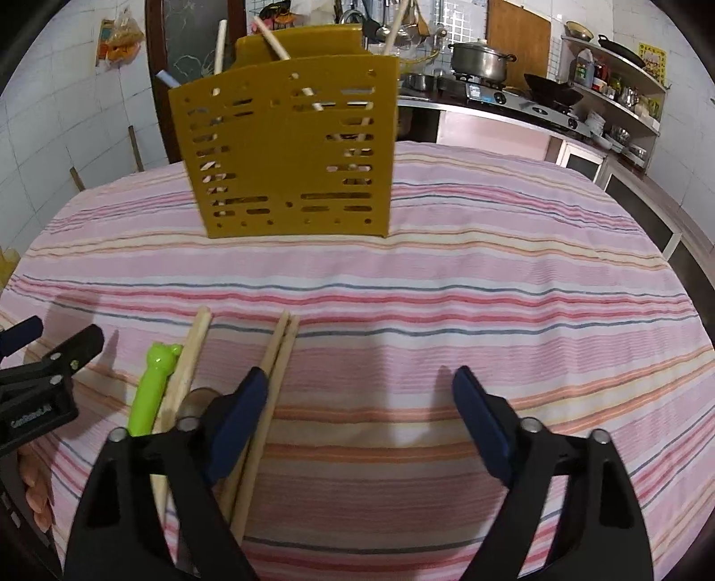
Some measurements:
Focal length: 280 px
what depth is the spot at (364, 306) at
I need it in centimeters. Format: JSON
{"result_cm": 15.3}
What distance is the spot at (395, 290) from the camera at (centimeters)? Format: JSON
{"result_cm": 16.1}
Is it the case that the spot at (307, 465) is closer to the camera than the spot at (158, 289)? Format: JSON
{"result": true}
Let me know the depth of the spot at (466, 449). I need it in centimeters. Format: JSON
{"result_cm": 10.0}
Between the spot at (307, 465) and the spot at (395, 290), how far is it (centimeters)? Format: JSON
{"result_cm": 10.6}
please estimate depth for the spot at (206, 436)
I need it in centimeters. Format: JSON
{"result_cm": 6.5}
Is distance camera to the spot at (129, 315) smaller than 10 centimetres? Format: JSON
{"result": false}
